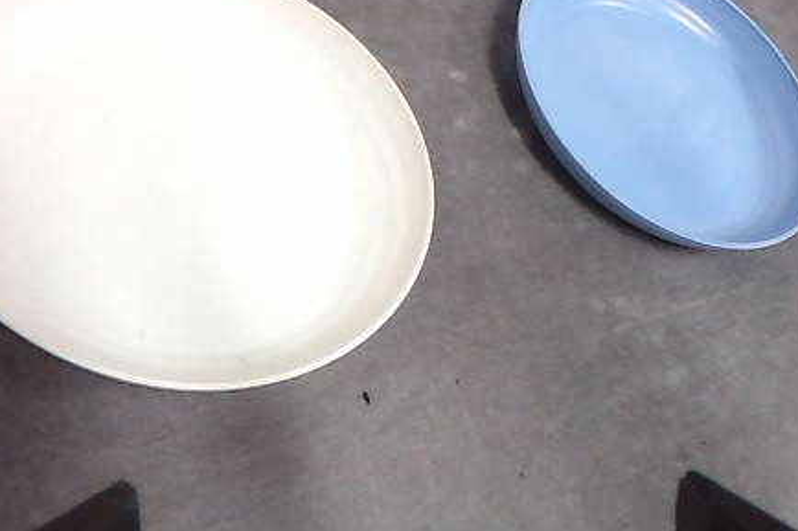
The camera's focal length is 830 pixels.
Operator: Robot, how far are your fingertips from the white plate at (168, 164), in centimetres? Digits only.
Robot: 25.9
Operator: What planar move lines the claw up with the blue plate at (672, 96), no forward motion, in centimetres? Digits only. Positive means right and up.
Robot: [15.2, 1.1]
Operator: How far is it, along the gripper's heading, from the fingertips to the blue plate at (672, 96), in centimetres? Digits only.
Robot: 39.7
